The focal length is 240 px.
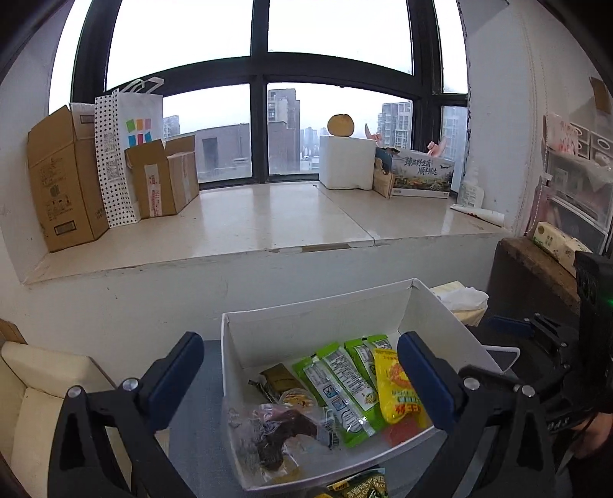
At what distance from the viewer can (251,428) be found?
0.603 ft

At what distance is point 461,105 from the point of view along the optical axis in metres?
0.623

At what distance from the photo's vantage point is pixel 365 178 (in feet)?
2.422

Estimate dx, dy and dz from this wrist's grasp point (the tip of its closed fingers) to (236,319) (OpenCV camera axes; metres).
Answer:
(-0.082, 0.034, 0.152)

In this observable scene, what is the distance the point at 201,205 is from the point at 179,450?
1.980 feet

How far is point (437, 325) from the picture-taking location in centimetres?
29.2

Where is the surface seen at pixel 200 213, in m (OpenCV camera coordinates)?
(-0.267, -0.136, 0.568)

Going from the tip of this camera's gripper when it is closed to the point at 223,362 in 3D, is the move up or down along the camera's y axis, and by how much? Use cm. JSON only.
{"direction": "down", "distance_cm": 6.2}

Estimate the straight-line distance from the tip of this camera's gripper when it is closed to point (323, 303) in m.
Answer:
0.176

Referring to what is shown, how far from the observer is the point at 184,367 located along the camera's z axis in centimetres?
8.6

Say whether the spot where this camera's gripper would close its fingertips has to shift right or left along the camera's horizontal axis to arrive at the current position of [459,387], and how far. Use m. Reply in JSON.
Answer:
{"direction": "right", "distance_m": 0.057}

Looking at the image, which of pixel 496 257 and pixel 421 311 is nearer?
pixel 421 311

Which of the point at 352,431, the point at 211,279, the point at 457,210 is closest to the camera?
the point at 352,431

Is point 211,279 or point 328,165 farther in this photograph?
point 328,165

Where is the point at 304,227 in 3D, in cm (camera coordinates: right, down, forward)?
(0.5, -7.6, 47.4)

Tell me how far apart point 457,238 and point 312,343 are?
1.395 ft

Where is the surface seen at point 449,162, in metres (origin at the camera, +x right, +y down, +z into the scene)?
(0.545, -0.380, 0.689)

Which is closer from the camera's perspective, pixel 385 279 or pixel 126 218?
pixel 385 279

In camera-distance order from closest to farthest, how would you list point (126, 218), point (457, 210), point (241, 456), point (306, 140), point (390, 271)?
point (241, 456)
point (390, 271)
point (126, 218)
point (457, 210)
point (306, 140)

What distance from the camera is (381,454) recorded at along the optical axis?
13.0 centimetres

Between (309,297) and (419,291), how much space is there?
0.687 feet

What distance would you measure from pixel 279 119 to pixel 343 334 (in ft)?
2.611

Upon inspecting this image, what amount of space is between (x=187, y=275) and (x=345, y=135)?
652mm

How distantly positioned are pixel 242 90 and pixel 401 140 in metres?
0.709

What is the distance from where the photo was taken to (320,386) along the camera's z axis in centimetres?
29.0

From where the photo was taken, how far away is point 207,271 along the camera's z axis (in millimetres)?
382

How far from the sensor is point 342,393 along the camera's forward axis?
275 mm
